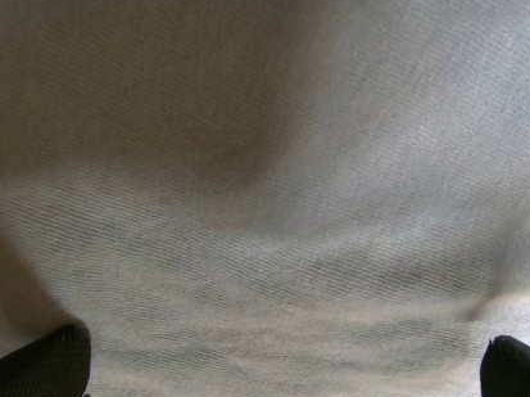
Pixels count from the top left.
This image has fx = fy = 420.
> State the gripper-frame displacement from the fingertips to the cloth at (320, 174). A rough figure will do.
Right: 0.01m, then up: 0.04m, then forward: 0.01m.
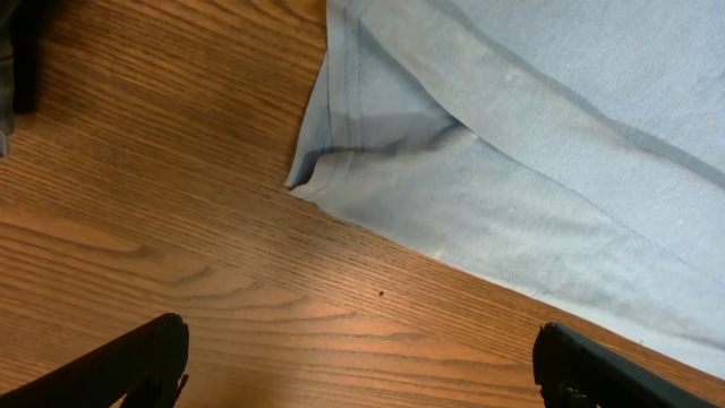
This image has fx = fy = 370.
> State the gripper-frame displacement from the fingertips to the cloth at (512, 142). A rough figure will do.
Right: 0.08m, then up: 0.02m, then forward: 0.11m.
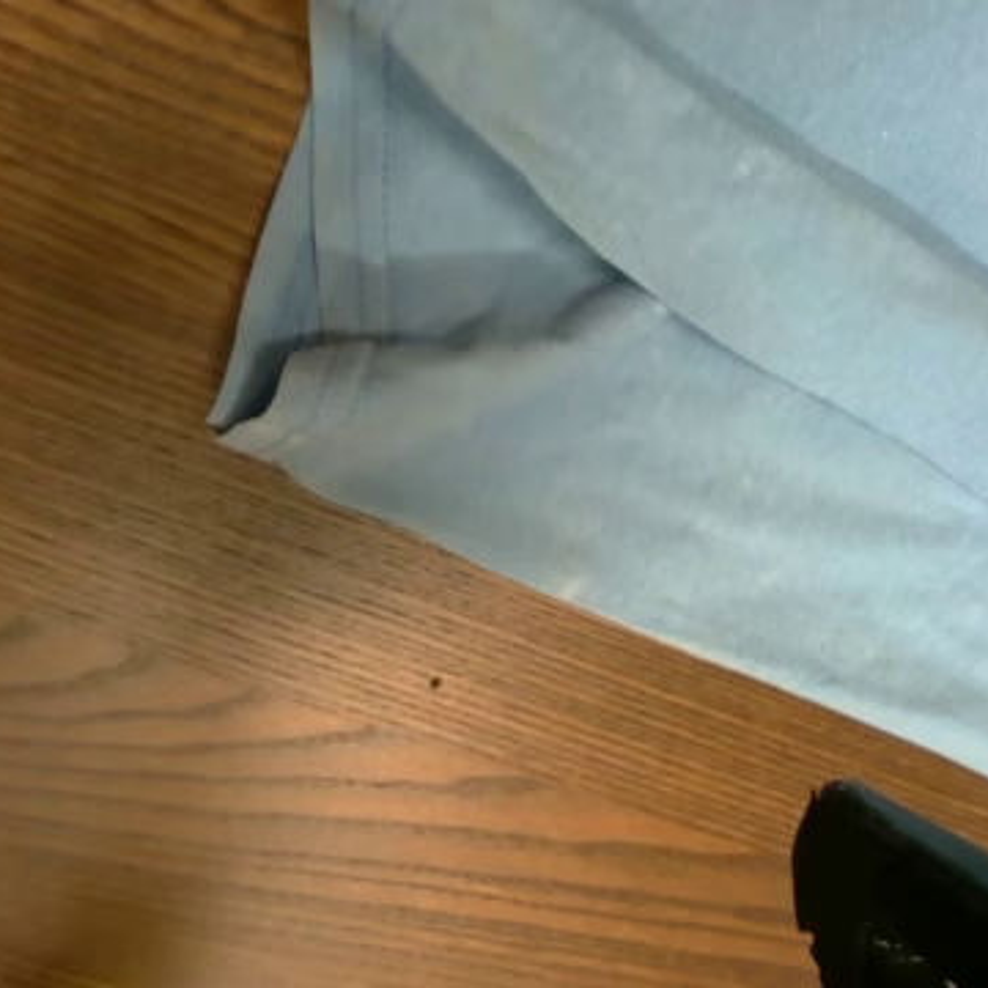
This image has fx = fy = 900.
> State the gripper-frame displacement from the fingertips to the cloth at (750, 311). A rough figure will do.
Right: 0.08m, then up: 0.02m, then forward: 0.12m.
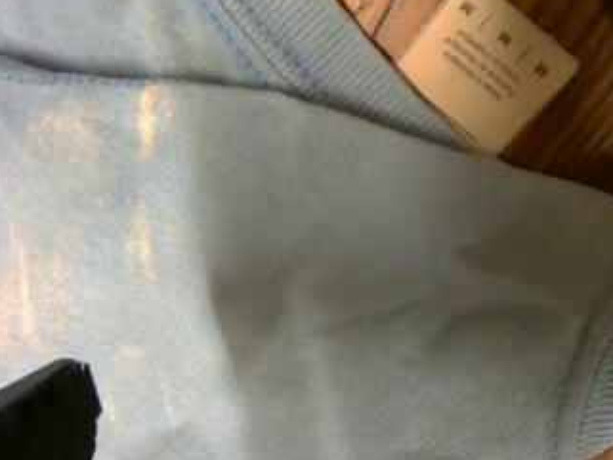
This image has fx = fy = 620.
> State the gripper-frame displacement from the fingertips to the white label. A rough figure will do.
Right: 0.02m, then up: 0.04m, then forward: 0.04m.
